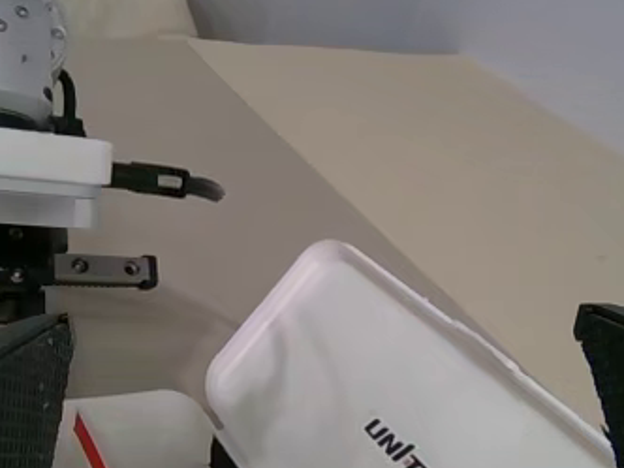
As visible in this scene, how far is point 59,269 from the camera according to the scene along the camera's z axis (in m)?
0.297

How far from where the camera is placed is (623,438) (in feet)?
0.304

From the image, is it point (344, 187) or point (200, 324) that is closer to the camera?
point (200, 324)

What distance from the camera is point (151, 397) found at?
0.309 meters

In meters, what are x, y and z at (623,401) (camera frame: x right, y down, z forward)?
(0.039, 0.021, 0.093)

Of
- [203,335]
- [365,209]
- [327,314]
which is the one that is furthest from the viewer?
[365,209]

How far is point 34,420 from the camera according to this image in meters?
0.083

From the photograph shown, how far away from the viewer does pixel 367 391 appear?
0.817 ft

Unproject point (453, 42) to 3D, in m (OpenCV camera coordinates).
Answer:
(0.177, -0.239, 0.959)

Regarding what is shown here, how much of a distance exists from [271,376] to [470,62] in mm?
730

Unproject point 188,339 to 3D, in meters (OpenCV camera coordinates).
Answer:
(-0.059, 0.050, 0.348)

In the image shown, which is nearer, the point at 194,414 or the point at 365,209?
the point at 194,414

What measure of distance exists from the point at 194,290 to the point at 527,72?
0.619m

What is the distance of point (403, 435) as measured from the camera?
0.238 metres

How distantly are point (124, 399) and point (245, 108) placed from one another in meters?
0.369

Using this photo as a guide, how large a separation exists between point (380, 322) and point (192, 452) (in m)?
0.098

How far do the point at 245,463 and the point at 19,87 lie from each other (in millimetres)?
157

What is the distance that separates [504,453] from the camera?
0.722 ft

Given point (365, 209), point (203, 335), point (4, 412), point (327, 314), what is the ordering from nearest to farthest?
point (4, 412) < point (327, 314) < point (203, 335) < point (365, 209)

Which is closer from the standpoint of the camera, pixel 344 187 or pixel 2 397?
pixel 2 397

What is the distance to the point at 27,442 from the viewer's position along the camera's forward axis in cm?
8.1

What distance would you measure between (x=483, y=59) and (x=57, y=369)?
893 mm

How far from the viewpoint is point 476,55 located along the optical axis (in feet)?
3.058
